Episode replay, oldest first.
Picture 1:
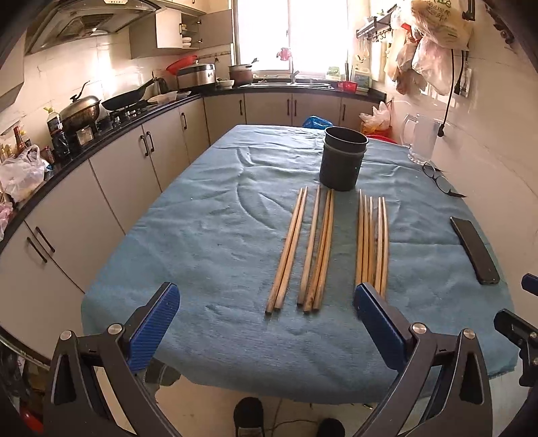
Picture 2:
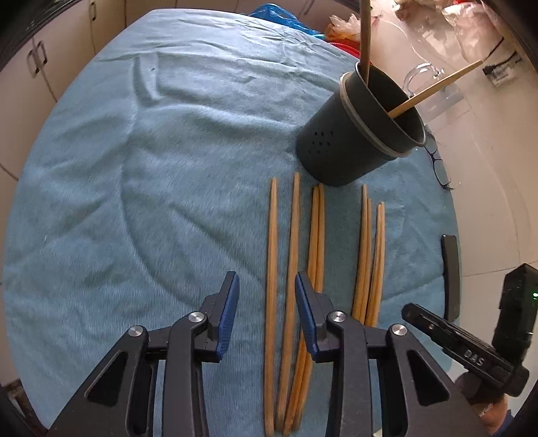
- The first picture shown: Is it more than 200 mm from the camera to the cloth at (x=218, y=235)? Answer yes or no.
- Yes.
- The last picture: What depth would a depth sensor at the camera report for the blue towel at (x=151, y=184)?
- 139 mm.
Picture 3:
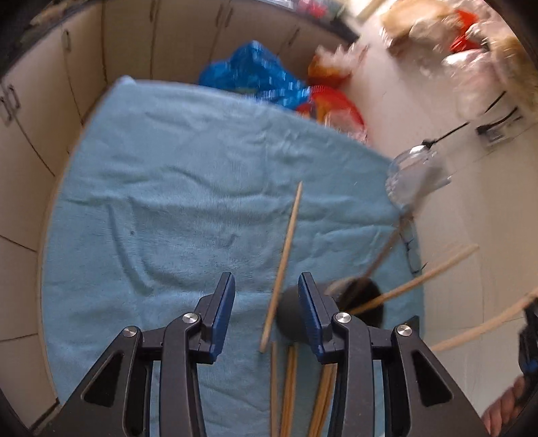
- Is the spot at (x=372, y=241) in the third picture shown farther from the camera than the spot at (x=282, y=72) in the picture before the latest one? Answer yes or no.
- Yes.
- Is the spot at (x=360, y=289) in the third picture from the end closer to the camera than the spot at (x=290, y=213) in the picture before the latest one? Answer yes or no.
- Yes.
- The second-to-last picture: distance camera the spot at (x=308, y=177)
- 189 mm.
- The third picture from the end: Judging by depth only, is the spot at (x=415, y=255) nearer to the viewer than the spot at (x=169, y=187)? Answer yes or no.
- Yes.
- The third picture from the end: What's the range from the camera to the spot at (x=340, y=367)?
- 147 mm.
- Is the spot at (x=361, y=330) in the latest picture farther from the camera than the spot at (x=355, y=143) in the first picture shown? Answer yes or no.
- No.
